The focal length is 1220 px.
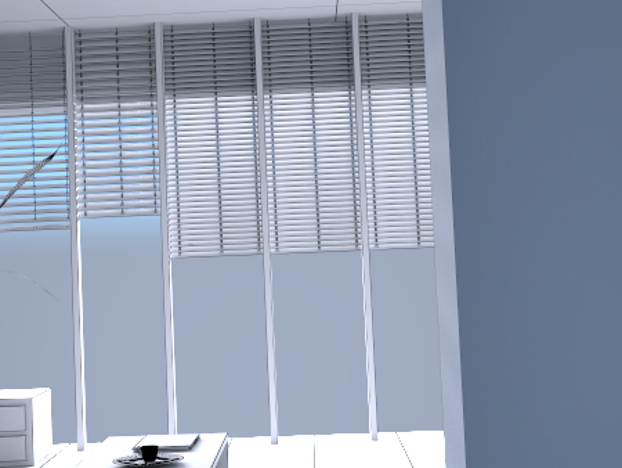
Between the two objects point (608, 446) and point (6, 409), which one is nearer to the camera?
point (608, 446)

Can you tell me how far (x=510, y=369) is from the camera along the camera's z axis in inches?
100

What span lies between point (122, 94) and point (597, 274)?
22.7ft

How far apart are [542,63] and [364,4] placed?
6.08 metres

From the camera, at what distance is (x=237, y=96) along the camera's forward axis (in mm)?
8864

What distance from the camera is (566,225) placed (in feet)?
8.35

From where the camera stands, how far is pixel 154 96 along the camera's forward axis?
29.1 feet

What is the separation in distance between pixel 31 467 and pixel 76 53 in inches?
117

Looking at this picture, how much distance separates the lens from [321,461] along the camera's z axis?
7914mm

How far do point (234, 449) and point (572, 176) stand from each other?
6301 millimetres

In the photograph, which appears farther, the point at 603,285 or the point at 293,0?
the point at 293,0

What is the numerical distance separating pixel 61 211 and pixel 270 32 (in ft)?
6.60

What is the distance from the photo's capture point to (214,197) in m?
8.87

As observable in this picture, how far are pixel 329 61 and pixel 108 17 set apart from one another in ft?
5.37

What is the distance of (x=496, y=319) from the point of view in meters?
2.54

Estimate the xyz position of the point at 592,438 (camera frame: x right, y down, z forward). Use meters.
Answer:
(0.57, 0.41, 2.54)

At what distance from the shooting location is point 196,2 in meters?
8.14

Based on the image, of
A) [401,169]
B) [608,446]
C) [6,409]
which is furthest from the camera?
[401,169]

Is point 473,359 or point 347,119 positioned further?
point 347,119

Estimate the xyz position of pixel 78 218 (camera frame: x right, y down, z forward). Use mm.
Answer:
(-1690, -117, 8776)

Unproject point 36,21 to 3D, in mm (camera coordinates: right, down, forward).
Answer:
(-1951, -1509, 8525)

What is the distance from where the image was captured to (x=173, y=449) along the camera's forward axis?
604 cm

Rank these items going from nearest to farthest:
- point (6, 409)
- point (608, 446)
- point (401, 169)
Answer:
1. point (608, 446)
2. point (6, 409)
3. point (401, 169)
